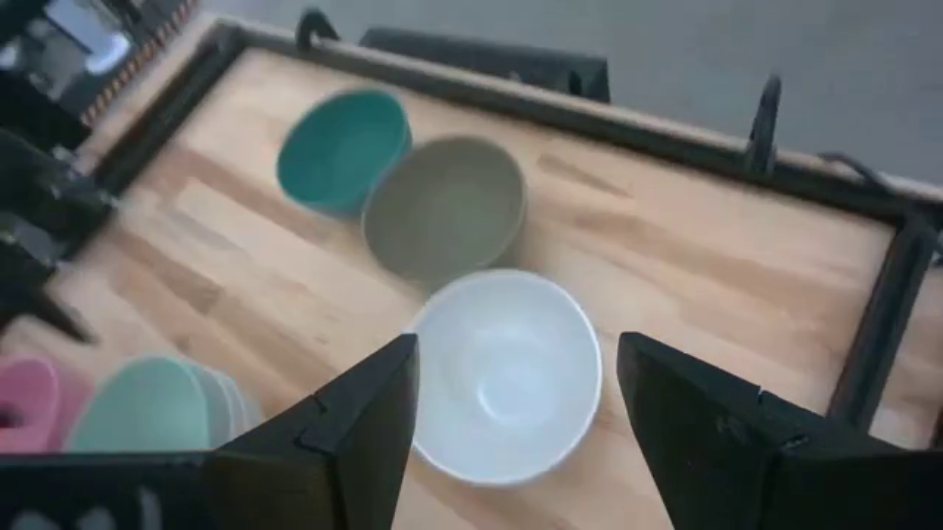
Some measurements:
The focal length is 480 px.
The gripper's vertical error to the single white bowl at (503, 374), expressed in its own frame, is 16.6 cm down.
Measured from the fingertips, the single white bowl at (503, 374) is 29.5 cm away.
